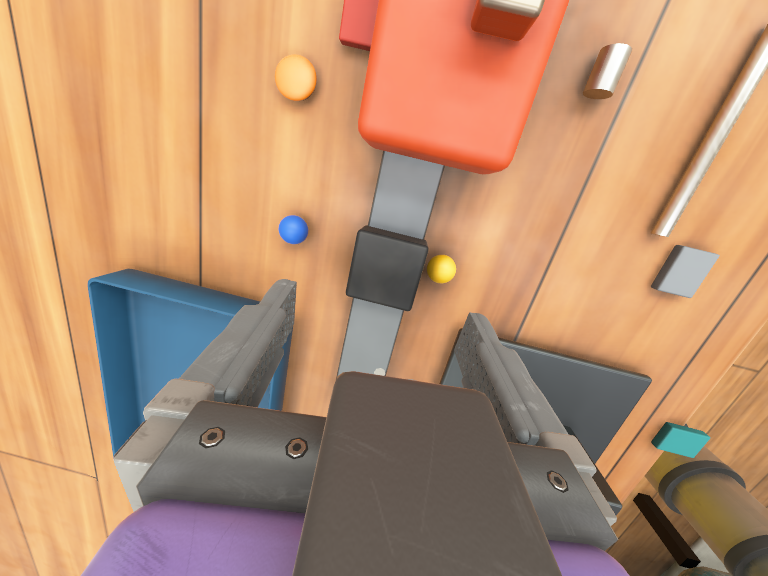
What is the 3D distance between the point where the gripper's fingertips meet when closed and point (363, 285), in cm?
4.6

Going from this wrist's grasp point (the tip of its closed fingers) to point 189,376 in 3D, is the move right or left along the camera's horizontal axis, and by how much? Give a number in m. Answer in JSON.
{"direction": "left", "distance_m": 0.055}

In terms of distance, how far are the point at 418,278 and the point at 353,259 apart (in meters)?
0.05

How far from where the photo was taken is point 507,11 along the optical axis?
0.374 ft

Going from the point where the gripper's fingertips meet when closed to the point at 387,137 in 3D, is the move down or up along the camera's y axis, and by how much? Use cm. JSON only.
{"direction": "up", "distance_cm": 10.0}

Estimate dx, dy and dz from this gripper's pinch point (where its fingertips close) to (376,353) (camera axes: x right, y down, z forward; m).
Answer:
(-0.005, 0.041, 0.087)

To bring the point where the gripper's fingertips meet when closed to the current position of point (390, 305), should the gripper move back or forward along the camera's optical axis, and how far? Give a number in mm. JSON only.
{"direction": "forward", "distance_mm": 44}

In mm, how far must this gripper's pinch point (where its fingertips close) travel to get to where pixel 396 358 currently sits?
110

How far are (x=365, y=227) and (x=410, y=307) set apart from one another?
0.215 feet

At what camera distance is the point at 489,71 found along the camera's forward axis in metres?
0.14

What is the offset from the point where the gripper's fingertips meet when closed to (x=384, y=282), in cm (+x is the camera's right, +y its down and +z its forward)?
(0.2, -2.1, 3.8)

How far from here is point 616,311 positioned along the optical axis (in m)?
0.22

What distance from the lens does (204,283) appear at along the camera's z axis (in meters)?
0.25

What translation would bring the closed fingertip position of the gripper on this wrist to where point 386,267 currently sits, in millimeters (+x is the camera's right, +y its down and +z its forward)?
(4, -31, 35)

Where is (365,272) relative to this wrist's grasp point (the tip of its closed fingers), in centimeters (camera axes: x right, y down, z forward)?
(-1.1, -2.8, 3.7)

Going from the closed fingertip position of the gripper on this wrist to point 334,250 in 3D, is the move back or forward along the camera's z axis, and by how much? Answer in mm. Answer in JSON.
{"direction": "forward", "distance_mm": 71}

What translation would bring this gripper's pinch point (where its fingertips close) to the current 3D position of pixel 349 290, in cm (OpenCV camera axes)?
(-2.3, -1.5, 4.3)

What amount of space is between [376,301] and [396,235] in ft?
0.16

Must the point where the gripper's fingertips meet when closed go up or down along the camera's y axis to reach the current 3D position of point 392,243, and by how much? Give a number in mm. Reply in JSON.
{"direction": "up", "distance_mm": 47}

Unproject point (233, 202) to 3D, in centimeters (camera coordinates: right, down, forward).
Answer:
(-12.1, -6.9, 22.4)
